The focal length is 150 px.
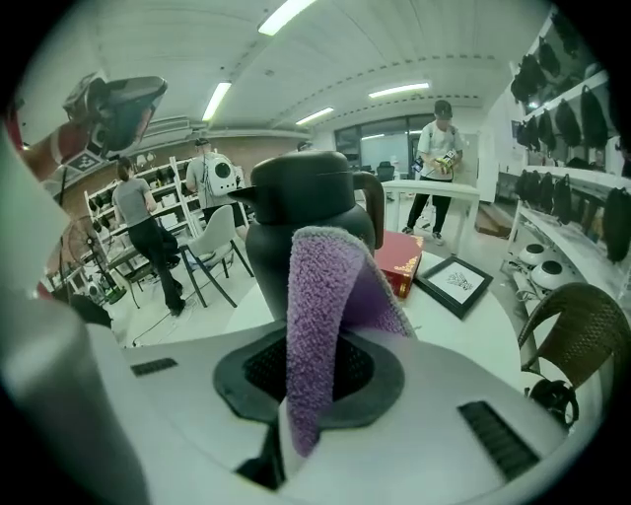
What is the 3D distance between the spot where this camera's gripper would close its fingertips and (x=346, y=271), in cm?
5.9

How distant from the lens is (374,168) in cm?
455.6

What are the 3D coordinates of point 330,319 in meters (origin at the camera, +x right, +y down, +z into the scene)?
(0.008, 0.036, 0.069)

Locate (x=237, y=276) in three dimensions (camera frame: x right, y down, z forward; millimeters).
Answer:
(-885, 338, 1570)

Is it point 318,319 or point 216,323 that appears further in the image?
point 216,323

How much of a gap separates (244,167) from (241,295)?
4.101 m

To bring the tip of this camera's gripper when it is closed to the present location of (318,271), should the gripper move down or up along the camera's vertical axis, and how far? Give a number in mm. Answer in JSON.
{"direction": "up", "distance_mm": 41}

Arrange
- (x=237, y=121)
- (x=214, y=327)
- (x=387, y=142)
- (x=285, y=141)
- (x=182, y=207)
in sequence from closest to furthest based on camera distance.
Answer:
(x=214, y=327) → (x=182, y=207) → (x=237, y=121) → (x=387, y=142) → (x=285, y=141)

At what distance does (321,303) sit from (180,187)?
3.906 meters

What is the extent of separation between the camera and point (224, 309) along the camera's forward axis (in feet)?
3.765

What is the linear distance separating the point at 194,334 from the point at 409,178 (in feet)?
18.893

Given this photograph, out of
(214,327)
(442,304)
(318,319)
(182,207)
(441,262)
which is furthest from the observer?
(182,207)

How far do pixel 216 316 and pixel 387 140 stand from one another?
5781 mm

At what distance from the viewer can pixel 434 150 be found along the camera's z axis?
1169 millimetres

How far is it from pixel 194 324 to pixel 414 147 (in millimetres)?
5965

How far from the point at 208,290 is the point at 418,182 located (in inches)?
93.93

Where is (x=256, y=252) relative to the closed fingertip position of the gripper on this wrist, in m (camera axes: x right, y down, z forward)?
(-0.040, -0.049, 0.010)

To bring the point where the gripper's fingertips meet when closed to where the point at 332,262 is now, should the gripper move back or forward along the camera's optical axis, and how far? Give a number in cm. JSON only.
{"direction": "back", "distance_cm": 3.7}

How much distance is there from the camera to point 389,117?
11.178 ft

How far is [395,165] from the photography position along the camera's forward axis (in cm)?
356.7

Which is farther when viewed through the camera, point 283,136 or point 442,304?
point 283,136

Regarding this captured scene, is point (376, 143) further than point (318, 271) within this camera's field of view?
Yes

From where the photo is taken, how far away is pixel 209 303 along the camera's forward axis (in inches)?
48.20

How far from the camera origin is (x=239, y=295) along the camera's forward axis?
129.1 cm

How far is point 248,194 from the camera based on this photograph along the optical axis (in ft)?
0.365

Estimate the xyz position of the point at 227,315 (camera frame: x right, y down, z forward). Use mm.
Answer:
(-737, 575, 1085)

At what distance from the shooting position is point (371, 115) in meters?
3.610
